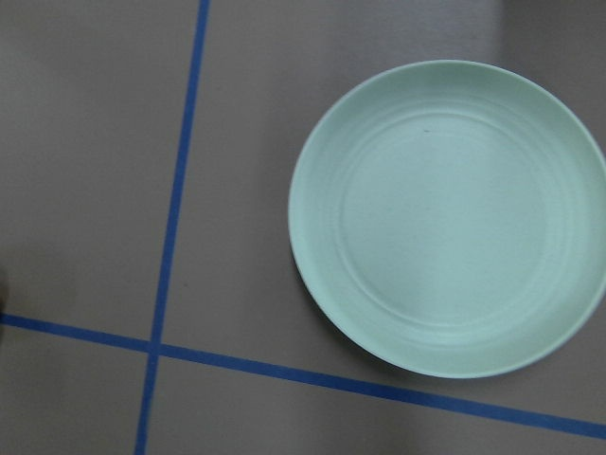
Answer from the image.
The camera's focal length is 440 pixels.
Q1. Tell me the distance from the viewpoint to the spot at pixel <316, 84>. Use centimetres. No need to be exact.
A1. 37

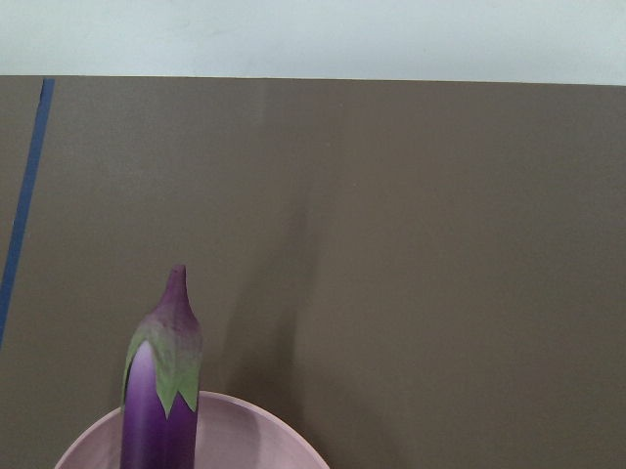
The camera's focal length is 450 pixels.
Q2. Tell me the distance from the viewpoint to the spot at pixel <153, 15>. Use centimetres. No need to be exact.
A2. 44

